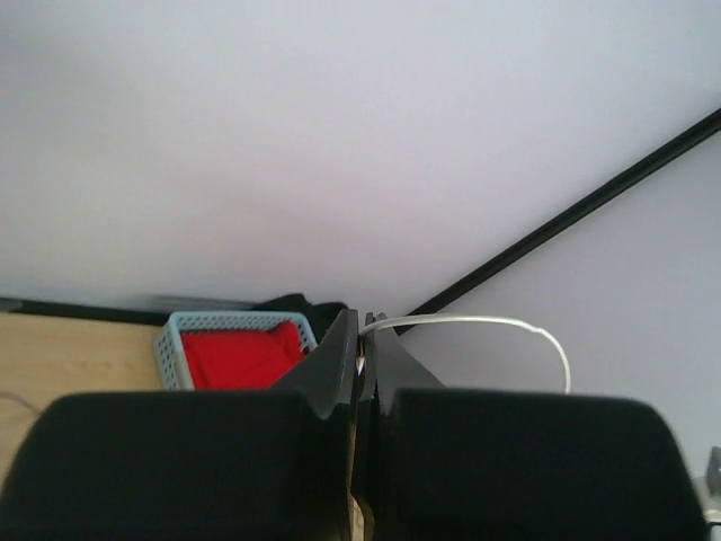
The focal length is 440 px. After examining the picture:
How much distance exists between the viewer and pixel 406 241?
861 mm

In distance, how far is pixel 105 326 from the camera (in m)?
0.657

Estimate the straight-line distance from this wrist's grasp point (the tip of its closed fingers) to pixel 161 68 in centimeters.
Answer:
38.7

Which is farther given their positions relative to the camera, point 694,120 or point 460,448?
point 694,120

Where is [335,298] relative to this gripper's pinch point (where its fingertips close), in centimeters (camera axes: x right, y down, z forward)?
(-5.1, 3.9, 80.9)

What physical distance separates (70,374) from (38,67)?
0.394 meters

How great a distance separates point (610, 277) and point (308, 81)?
773 millimetres

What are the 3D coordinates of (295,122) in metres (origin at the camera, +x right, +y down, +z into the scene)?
(-0.079, -0.179, 0.527)

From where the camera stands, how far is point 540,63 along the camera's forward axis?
581 millimetres

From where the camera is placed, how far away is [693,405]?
0.820m

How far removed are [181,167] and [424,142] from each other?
330 mm

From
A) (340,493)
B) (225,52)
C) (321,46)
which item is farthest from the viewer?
(321,46)

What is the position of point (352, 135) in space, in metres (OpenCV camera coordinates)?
(-0.012, -0.177, 0.576)

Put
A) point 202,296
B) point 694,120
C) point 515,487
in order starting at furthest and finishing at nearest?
point 694,120 > point 202,296 > point 515,487

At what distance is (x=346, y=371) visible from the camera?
91mm

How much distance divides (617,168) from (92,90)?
3.057ft

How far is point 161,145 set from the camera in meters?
0.488

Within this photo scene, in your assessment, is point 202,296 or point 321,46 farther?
point 202,296

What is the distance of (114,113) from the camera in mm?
438

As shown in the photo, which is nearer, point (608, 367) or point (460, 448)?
point (460, 448)

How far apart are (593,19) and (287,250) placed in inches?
21.21

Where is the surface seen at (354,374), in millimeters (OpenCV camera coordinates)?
(-1, 21, 90)

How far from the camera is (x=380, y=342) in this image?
0.111m

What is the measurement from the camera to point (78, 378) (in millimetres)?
591

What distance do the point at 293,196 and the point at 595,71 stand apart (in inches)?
18.61

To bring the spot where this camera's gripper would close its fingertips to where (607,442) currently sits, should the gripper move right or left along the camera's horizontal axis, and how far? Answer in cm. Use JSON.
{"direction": "right", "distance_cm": 2.4}

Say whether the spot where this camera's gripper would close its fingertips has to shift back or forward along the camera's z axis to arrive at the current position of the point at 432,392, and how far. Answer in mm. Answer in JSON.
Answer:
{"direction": "back", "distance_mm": 115}
